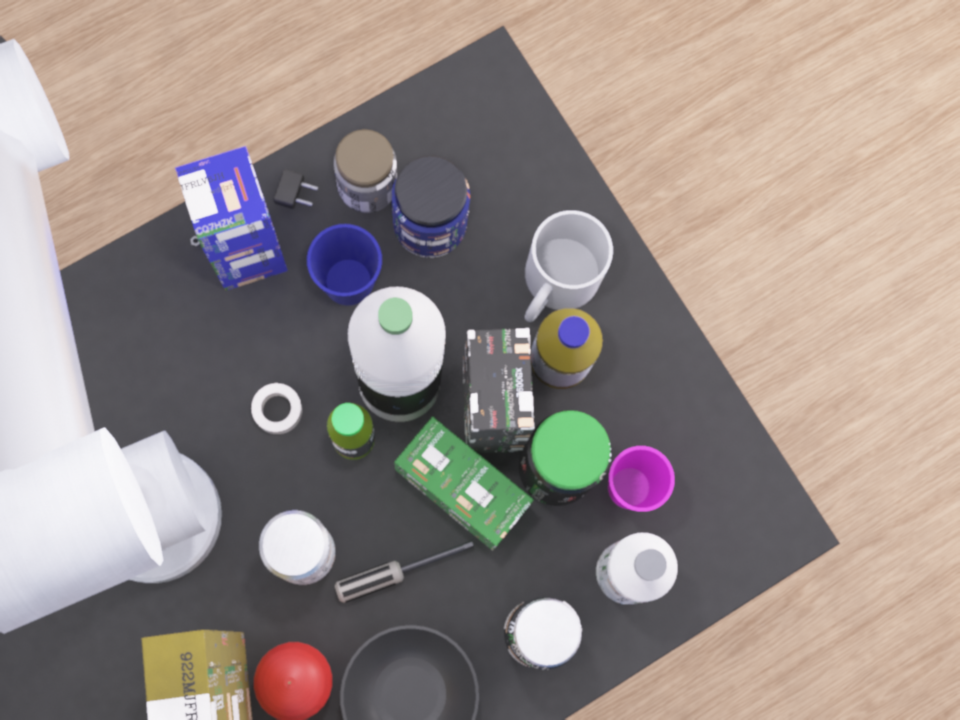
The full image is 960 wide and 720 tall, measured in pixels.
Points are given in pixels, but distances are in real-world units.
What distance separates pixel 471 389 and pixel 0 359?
0.48m

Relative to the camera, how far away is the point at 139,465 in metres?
1.28

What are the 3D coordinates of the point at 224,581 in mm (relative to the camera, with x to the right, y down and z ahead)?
(-265, 230, 1444)

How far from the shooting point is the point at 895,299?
2435mm

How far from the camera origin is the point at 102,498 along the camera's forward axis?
916 millimetres

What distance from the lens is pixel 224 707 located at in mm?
1232

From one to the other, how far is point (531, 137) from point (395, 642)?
57.2 cm

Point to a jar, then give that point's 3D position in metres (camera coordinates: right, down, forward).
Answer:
(430, 206), at (-0.050, -0.156, 1.412)

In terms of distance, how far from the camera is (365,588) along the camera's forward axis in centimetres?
142.7

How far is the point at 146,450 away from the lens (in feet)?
4.24

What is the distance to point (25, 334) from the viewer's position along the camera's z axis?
3.266 feet

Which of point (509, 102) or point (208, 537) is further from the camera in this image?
point (509, 102)

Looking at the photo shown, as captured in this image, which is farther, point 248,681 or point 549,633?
point 248,681

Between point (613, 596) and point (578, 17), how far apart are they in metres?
1.39

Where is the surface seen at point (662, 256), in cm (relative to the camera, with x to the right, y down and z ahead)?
(31.9, -18.1, 243.1)

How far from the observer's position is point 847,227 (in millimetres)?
2457

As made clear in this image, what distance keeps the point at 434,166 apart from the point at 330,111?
1087 mm

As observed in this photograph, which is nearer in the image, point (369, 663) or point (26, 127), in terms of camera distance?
point (26, 127)

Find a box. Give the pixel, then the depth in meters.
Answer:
(462, 483), 1.407 meters
